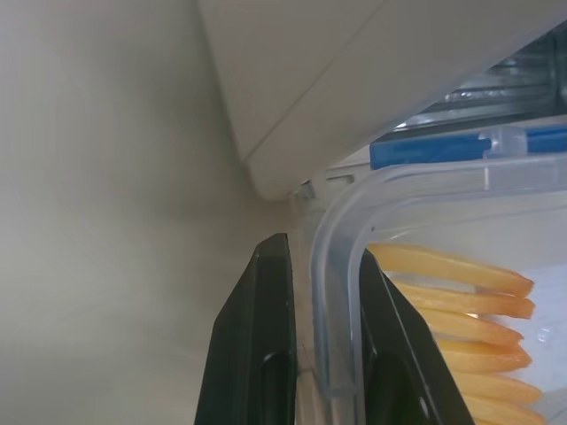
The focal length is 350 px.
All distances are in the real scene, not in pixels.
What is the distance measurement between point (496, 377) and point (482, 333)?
0.022 meters

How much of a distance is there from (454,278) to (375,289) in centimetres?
8.4

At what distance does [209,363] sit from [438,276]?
106 mm

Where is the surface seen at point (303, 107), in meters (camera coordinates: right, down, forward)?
(0.005, -0.027, 0.089)

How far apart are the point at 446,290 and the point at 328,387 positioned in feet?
0.291

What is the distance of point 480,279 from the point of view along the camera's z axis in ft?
0.457

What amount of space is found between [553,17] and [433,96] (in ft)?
0.068

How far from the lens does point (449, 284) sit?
0.454ft

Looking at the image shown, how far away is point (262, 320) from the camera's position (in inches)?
2.48

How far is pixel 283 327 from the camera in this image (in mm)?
61

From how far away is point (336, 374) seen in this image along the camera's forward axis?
0.069m

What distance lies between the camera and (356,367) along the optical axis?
2.58 inches

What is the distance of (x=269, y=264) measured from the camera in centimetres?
7.4

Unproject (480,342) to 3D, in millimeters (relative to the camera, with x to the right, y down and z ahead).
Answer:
(81, 53, 142)

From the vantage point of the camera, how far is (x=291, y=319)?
2.48 inches

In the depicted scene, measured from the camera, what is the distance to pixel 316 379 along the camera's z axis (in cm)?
7.2

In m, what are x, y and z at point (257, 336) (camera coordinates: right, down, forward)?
(-0.005, 0.021, 0.061)

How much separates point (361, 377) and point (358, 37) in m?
0.066
